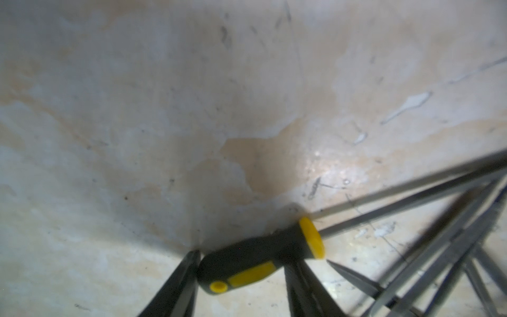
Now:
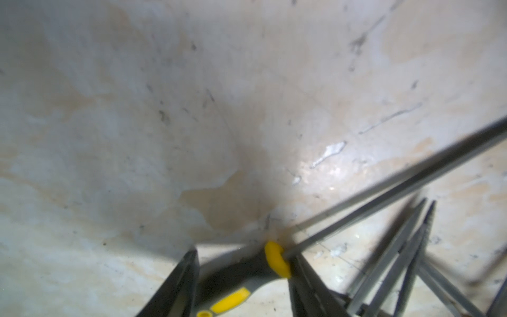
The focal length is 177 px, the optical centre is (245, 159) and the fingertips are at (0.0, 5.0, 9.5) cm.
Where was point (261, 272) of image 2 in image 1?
[292, 247]
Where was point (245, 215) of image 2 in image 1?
[292, 177]
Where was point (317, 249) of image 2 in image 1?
[361, 226]
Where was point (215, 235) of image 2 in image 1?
[253, 198]
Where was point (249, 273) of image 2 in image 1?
[278, 247]
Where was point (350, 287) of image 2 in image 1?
[384, 275]
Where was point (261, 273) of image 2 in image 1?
[292, 248]
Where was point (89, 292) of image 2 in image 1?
[99, 254]
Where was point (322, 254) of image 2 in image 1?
[365, 232]
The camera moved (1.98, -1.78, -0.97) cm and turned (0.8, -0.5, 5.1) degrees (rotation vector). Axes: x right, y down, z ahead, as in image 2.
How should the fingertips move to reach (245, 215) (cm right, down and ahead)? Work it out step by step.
Same point in image 1: (292, 177)
Lens distortion: small
Without the rotation = (292, 177) rotated by (-0.8, 0.5, -5.1) degrees = (295, 175)
Parallax in x = 295 - 245 = 50 px
Pixels from centre = 295 - 245 = 50 px
Depth = (focal length × move right - pixels from centre × move ahead) / parallax = (177 × 1.98 - 50 × (-0.97)) / 50 = (350.46 - (-48.5)) / 50 = 398.96 / 50 = 8.0 cm
Right of the camera = (x - centre x) × depth / focal length = (245 - 245) × 8.0 / 177 = 0.0 cm
Down from the camera = (y - centre y) × depth / focal length = (215 - 159) × 8.0 / 177 = 2.5 cm
From the fingertips = (right, down, depth) - fingertips = (0.0, 2.5, 8.0) - (0.0, 5.0, 9.5) = (0.0, -2.5, -1.5) cm
Between the fingers? no
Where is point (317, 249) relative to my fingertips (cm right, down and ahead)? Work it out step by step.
Same point in image 1: (361, 226)
Lens distortion: small
Without the rotation = (361, 226) rotated by (-0.8, 0.5, -5.1) degrees = (369, 218)
Parallax in x = 369 - 317 = 52 px
Pixels from centre = 369 - 245 = 124 px
Depth = (focal length × move right - pixels from centre × move ahead) / parallax = (177 × 1.98 - 124 × (-0.97)) / 52 = (350.46 - (-120.28)) / 52 = 470.74 / 52 = 9.1 cm
Right of the camera ≈ 3.7 cm
Down from the camera ≈ 4.3 cm
From the fingertips = (right, down, depth) - fingertips = (3.7, 4.3, 9.1) - (0.0, 5.0, 9.5) = (3.7, -0.7, -0.4) cm
Between the fingers? maybe
